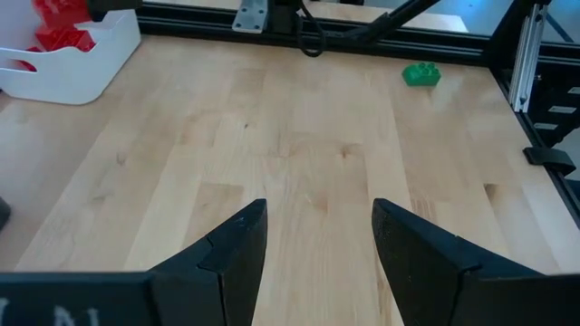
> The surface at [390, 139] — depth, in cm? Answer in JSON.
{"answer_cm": 37.8}
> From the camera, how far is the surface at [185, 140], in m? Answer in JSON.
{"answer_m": 0.356}
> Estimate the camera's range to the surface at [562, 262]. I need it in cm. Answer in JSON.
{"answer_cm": 29.2}
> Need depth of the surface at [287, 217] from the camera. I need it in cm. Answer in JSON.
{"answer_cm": 30.3}
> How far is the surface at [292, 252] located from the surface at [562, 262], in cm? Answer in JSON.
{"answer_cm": 27.2}
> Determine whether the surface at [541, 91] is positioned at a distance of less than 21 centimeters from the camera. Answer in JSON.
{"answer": false}
